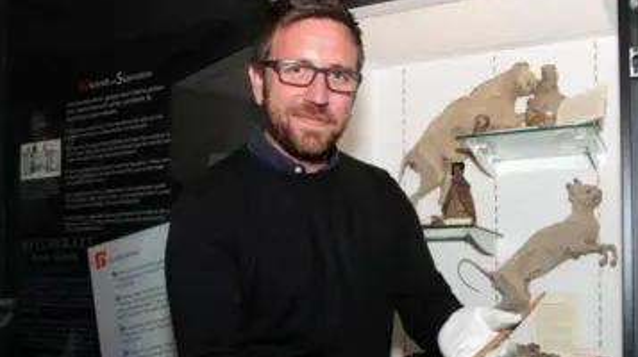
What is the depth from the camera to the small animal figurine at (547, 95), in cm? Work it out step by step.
Edge pixels: (553, 64), (530, 126)
Actual span parallel to the image plane ≈ 14.2 cm
Apparent span = sqrt((553 - 530)^2 + (126 - 64)^2) = 66 px
Focal length ≈ 760 px
Distance = focal length * actual span / apparent span = 760 * 14.2 / 66 = 163.5 cm
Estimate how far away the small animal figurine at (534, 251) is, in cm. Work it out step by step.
Edge pixels: (459, 277), (586, 183)
Actual span parallel to the image plane ≈ 34.2 cm
Apparent span = sqrt((586 - 459)^2 + (277 - 183)^2) = 158 px
Distance = focal length * actual span / apparent span = 760 * 34.2 / 158 = 164.5 cm
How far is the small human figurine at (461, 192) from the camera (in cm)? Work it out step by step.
Edge pixels: (459, 161), (459, 220)
Actual span parallel to the image plane ≈ 13.2 cm
Apparent span = 220 - 161 = 59 px
Distance = focal length * actual span / apparent span = 760 * 13.2 / 59 = 170.0 cm
